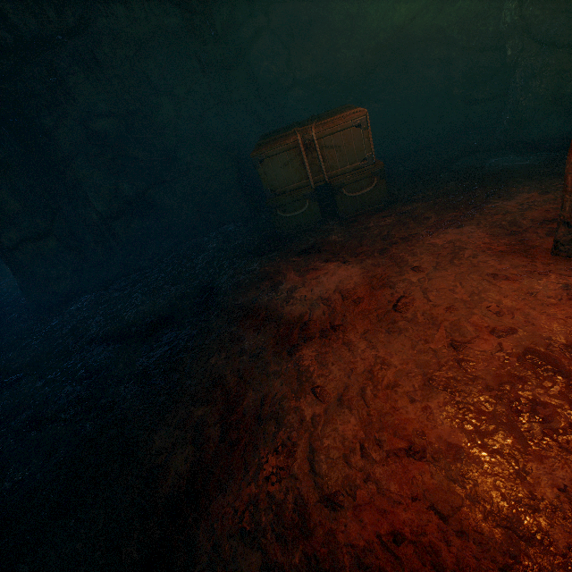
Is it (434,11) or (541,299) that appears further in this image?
(434,11)

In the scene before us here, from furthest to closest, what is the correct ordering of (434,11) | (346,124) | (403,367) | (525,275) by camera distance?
(434,11)
(346,124)
(525,275)
(403,367)

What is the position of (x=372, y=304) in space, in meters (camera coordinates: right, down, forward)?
(1.07, 0.23, 3.54)

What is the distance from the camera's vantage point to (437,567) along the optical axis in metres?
1.62

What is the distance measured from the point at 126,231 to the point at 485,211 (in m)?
8.00

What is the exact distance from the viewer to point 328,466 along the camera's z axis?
2135 millimetres

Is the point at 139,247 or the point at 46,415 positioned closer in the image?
the point at 46,415

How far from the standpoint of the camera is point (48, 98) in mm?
6152

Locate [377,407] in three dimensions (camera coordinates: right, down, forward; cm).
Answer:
(78, 103, 243)

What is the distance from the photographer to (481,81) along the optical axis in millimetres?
6449

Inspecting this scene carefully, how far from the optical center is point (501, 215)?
4062 millimetres

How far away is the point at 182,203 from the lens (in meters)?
7.93

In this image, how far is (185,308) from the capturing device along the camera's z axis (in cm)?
497

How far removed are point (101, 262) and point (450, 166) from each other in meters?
8.35

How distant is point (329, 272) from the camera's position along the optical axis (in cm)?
420

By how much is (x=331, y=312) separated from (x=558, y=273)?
234 centimetres

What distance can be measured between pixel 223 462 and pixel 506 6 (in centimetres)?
875

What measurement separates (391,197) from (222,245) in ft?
12.6

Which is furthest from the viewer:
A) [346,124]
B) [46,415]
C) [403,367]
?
[346,124]

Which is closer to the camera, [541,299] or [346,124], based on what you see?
[541,299]

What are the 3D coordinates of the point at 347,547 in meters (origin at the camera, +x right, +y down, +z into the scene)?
(0.37, 1.59, 1.74)

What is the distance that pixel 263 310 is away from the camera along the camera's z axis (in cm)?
418

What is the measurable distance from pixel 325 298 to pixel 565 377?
7.75 ft
